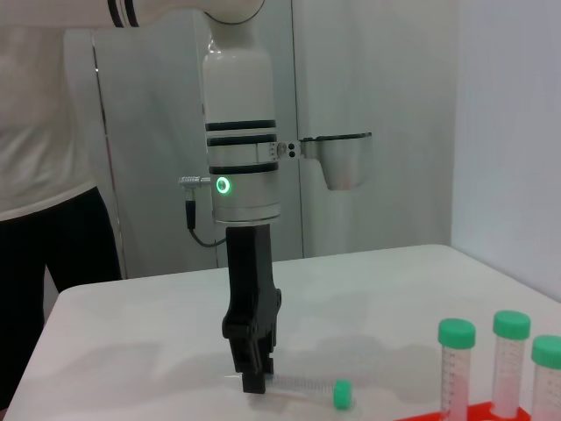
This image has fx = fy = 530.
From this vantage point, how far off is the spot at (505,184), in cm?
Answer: I'd say 78 cm.
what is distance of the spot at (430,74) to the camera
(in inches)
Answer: 42 in from the camera.
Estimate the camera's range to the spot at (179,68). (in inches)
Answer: Around 79 in.
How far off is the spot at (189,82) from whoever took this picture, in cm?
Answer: Roughly 203 cm.
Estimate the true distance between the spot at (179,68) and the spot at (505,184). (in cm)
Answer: Best guess: 152 cm.
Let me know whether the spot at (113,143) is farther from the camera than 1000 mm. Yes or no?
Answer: yes
